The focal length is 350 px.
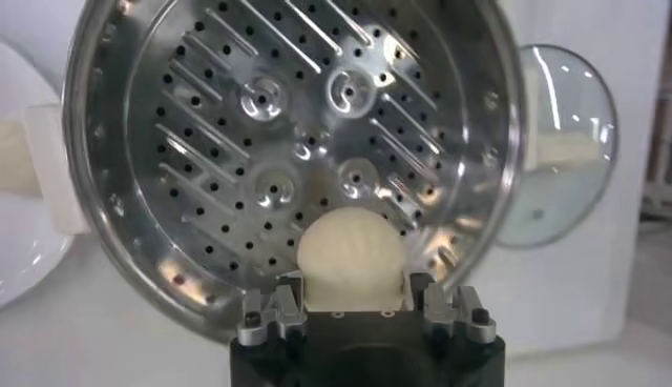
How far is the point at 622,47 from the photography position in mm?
502

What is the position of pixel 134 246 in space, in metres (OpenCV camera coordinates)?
(-0.132, 0.030, 0.223)

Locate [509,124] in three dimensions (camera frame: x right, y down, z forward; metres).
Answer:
(0.124, -0.055, 0.250)

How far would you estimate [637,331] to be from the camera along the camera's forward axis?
2.103 feet

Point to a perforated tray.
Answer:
[285, 158]

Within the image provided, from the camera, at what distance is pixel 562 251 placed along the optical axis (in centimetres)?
54.7

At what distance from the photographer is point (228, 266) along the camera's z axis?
0.958 feet

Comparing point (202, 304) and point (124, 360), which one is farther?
point (124, 360)

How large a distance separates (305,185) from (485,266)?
14.04 inches

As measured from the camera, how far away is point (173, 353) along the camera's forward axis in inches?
17.57

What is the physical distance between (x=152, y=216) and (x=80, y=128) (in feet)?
0.273

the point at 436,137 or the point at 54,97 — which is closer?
the point at 436,137

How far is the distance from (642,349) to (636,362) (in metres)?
0.046

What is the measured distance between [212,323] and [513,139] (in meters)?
0.247

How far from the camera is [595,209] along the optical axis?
1.784ft

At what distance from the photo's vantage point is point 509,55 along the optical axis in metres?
0.237

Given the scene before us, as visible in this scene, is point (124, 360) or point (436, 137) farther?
point (124, 360)

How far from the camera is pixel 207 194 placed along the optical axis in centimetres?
28.1
